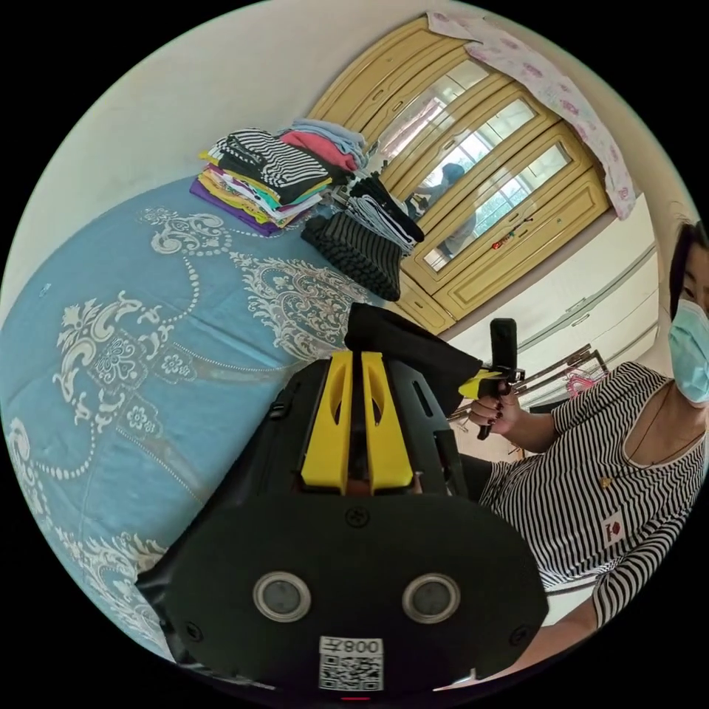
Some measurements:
[request] Camera-wise, the spot at (198, 267) or the spot at (454, 239), which is closer?
(A) the spot at (454, 239)
(B) the spot at (198, 267)
[reply] (B)
[request] Camera-wise, the spot at (192, 399) or the spot at (289, 266), which is closer?
(A) the spot at (289, 266)
(B) the spot at (192, 399)
[reply] (B)
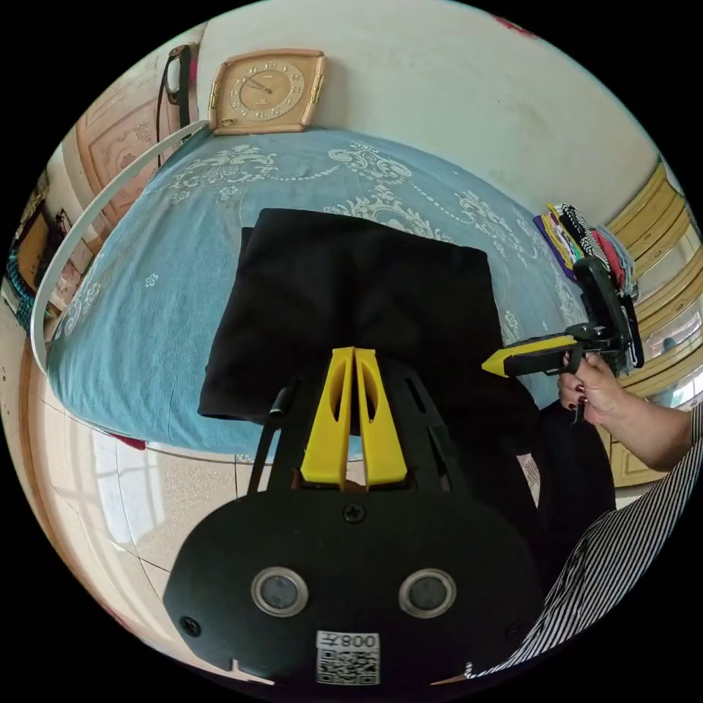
[request] Camera-wise, the spot at (248, 210) or the spot at (261, 256), which is closer?
(A) the spot at (248, 210)
(B) the spot at (261, 256)
[reply] (B)
[request] Camera-wise, the spot at (526, 274) or the spot at (288, 447), which is closer?
(A) the spot at (526, 274)
(B) the spot at (288, 447)
[reply] (B)
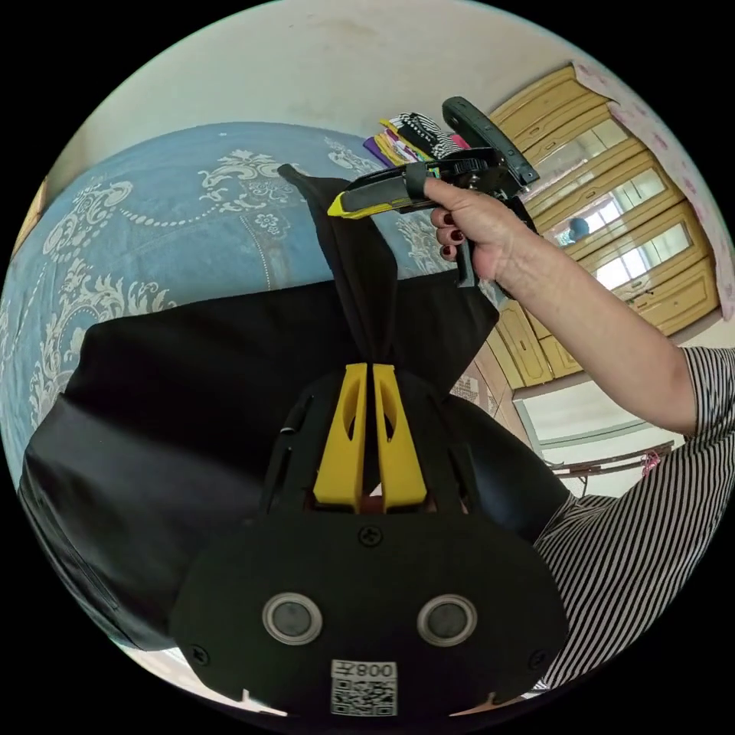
[request] Camera-wise, the spot at (562, 383) or the spot at (259, 227), which is closer?
(A) the spot at (562, 383)
(B) the spot at (259, 227)
[reply] (B)
[request] Camera-wise, the spot at (276, 283) or the spot at (240, 374), which is closer?
(A) the spot at (276, 283)
(B) the spot at (240, 374)
[reply] (B)
